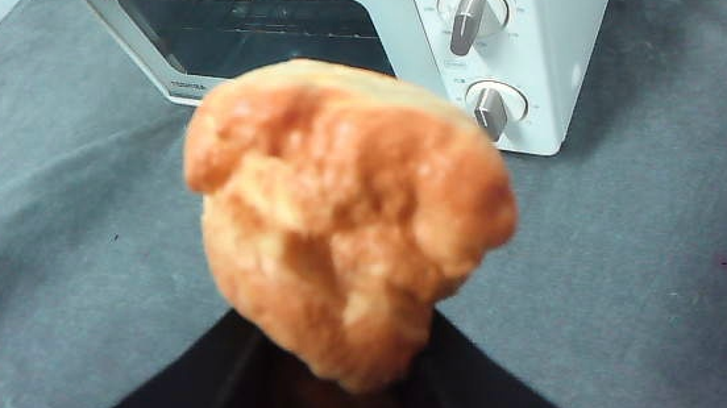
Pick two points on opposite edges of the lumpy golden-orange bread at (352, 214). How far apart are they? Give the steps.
Actual size: about 4.6 cm
Opposite edges: (206, 98), (452, 294)
Size in the image = sqrt((452 - 206)^2 + (294 - 98)^2) = 315 px
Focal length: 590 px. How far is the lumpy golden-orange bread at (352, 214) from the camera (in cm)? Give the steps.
Distance = focal length * actual size / size in the image = 590 * 4.6 / 315 = 8.6 cm
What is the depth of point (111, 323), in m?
0.475
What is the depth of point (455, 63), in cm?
34.8
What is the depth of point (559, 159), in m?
0.412
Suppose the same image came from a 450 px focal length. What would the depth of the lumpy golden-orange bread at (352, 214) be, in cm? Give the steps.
Distance = focal length * actual size / size in the image = 450 * 4.6 / 315 = 6.6 cm
